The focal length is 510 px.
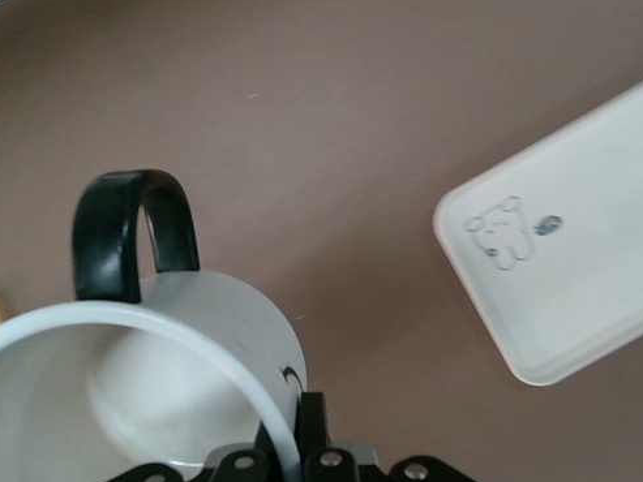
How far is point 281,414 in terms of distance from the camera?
0.427 ft

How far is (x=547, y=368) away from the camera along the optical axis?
50.8 centimetres

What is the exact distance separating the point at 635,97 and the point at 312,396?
0.49 meters

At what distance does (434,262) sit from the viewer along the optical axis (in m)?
0.50

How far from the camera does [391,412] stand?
0.51 m

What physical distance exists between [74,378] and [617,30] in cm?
54.6

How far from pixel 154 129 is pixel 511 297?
386 millimetres

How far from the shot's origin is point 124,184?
13.9 centimetres

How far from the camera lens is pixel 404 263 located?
0.50m

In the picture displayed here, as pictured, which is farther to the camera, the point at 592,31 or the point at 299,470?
the point at 592,31

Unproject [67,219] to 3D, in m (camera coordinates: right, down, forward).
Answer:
(-0.246, -0.021, 0.490)

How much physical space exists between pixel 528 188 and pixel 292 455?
0.43 meters

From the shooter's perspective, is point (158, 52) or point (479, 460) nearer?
point (158, 52)

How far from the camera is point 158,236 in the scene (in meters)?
0.17

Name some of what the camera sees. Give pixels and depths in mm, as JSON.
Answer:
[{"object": "black handle", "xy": [131, 232], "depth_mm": 132}]

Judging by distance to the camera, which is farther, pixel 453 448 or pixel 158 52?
pixel 453 448

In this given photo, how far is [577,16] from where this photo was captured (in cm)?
48.0

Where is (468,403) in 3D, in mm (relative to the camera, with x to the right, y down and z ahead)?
(150, 165, 511)
